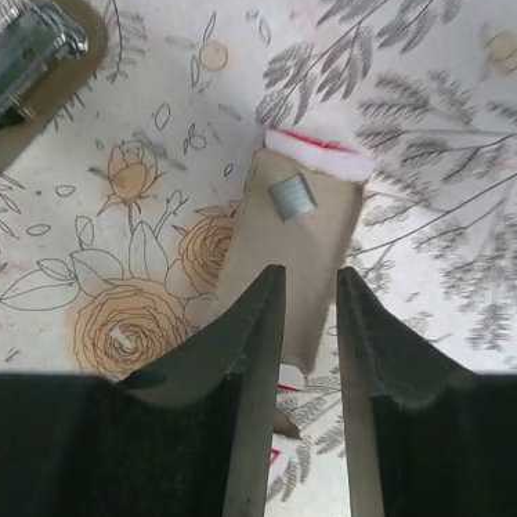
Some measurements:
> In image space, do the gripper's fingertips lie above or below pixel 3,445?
above
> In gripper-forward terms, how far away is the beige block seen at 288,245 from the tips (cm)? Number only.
2.5
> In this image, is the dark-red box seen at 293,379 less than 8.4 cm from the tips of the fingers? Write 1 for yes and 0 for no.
1
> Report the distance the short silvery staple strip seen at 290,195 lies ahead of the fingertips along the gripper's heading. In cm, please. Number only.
3.6
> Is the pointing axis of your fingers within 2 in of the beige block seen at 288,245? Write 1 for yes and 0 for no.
1
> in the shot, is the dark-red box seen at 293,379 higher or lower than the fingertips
lower
